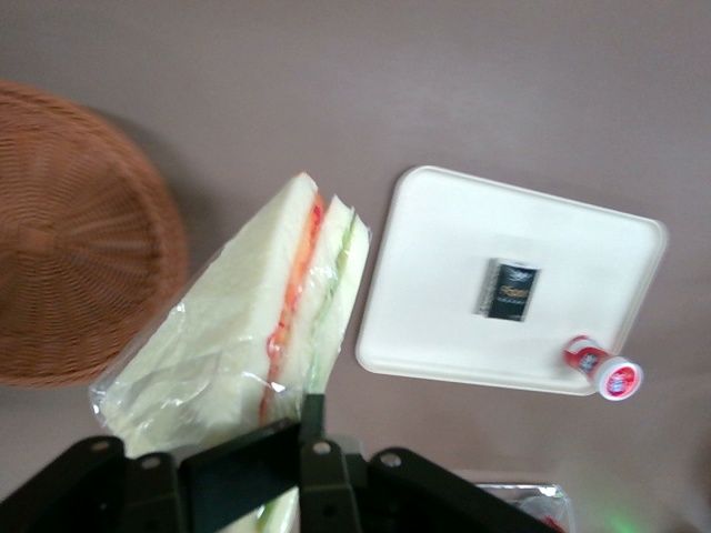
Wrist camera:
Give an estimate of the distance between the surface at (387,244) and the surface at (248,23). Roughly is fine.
It comes to 0.27 m.
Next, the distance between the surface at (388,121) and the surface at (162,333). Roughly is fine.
roughly 0.38 m
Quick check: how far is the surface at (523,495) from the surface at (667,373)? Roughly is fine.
~0.29 m
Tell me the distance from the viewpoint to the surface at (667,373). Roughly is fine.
I'd say 0.66 m.
